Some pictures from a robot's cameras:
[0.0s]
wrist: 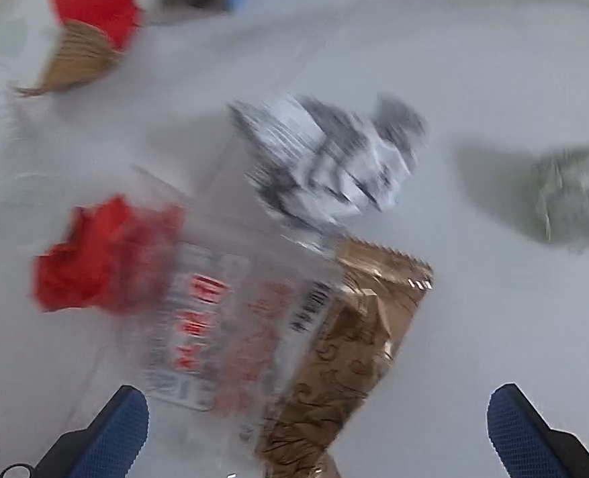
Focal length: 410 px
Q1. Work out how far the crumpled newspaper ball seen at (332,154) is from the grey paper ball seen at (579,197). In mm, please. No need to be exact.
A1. 82mm

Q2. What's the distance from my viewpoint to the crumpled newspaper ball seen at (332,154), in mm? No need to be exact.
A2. 123mm

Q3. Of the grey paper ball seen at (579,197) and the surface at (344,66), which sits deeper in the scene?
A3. the surface at (344,66)

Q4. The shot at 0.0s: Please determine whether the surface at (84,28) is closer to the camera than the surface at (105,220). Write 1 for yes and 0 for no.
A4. 0

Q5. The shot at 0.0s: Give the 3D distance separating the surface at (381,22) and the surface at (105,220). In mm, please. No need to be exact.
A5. 159mm

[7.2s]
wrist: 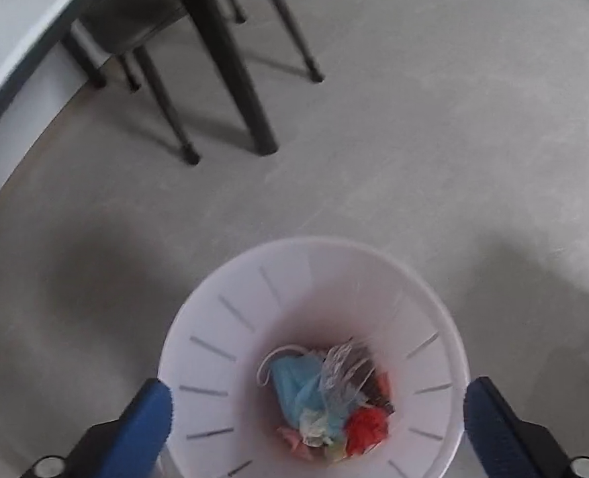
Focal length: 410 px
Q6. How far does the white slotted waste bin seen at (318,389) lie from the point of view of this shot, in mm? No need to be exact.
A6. 467mm

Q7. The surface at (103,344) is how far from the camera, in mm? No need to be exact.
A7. 906mm

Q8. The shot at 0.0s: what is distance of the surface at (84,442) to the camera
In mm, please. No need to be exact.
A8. 77mm

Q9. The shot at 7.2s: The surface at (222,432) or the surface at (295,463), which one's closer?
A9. the surface at (222,432)

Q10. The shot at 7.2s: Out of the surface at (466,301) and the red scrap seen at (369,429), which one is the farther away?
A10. the surface at (466,301)

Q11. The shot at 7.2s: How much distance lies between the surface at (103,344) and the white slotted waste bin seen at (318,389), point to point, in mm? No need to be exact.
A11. 663mm

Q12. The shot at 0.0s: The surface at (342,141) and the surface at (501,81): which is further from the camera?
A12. the surface at (501,81)

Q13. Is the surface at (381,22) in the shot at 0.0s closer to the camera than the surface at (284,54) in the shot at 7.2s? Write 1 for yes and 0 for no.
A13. 1

